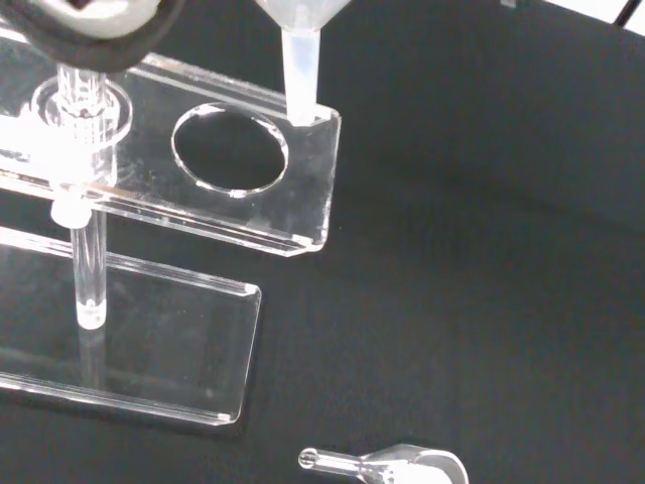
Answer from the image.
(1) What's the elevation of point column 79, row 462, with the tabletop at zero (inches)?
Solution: 0.0 inches
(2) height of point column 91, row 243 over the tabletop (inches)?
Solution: 4.0 inches
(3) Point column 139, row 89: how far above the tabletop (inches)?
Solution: 7.5 inches
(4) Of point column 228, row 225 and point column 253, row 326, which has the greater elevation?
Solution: point column 228, row 225
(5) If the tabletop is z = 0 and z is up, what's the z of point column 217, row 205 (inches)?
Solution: 7.4 inches
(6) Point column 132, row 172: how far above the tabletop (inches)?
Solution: 7.3 inches
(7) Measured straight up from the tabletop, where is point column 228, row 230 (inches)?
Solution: 7.2 inches
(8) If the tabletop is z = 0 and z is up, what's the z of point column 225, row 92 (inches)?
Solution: 7.5 inches
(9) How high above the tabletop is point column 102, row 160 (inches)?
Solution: 7.3 inches
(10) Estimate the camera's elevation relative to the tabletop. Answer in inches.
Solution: 14.7 inches
